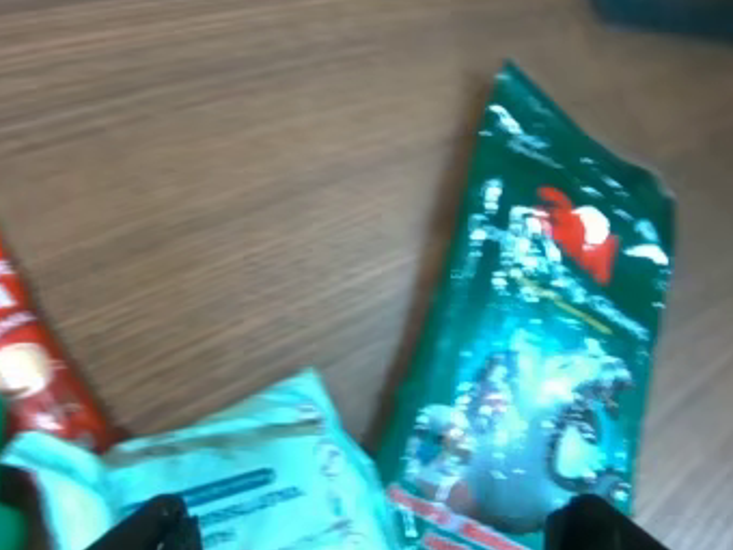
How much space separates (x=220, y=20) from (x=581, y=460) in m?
0.24

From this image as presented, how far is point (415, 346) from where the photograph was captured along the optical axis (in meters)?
0.29

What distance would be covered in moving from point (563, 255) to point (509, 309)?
0.162 feet

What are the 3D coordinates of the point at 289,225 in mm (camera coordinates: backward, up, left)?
(-286, 20, 31)

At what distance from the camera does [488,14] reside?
39.1cm

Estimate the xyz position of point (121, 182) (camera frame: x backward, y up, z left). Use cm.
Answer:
(-25.8, 3.4, 8.9)

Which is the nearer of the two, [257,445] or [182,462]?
[182,462]

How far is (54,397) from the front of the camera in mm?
212

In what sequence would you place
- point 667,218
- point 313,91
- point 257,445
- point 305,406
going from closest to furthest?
point 257,445 < point 305,406 < point 313,91 < point 667,218

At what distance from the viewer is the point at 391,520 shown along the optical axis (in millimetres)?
246

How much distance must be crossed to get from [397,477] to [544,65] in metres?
0.26

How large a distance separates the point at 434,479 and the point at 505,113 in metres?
0.19

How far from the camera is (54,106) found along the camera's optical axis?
10.00 inches

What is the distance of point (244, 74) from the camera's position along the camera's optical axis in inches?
11.75

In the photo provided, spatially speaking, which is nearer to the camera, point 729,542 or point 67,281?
point 67,281

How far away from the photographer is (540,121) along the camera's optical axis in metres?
0.36

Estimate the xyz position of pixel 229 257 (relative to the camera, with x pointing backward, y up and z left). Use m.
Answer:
(-0.268, 0.007, 0.052)

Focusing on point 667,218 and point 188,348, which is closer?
point 188,348

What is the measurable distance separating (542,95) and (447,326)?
157 mm

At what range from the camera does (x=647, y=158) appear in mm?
423

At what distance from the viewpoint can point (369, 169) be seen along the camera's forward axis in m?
0.32

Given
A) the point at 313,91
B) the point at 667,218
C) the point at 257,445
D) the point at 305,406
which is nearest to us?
the point at 257,445

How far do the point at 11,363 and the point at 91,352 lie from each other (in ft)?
0.09
